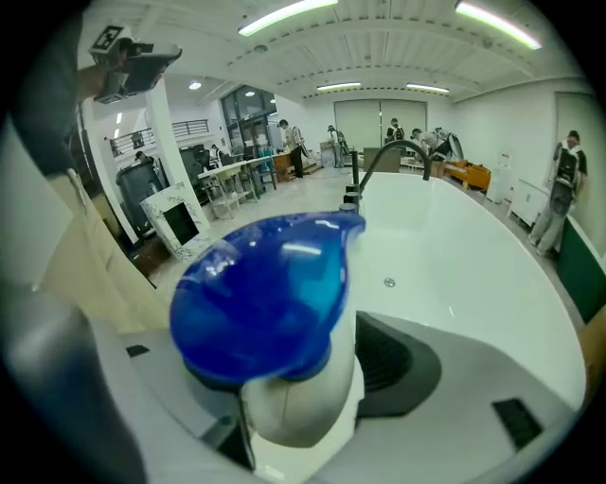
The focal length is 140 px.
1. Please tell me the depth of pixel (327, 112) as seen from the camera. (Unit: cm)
418 centimeters.
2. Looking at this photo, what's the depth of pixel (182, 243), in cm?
129 centimeters.
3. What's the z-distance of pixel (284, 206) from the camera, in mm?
2231 millimeters.
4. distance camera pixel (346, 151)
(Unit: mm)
4555 millimeters.
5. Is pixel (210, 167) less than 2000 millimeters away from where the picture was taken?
No.
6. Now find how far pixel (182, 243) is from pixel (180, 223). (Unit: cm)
22 centimeters.
